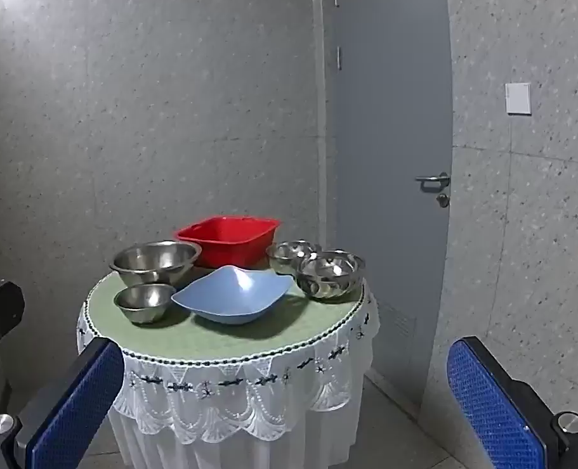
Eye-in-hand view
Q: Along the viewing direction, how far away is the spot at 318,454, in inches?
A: 26.1 in.
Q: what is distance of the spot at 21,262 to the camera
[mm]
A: 1483 mm.
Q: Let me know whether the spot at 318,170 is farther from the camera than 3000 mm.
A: No.
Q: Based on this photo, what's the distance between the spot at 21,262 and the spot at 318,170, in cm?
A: 154.6 cm.
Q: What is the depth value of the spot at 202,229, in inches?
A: 39.2 in.
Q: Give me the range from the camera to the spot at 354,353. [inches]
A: 26.1 in.
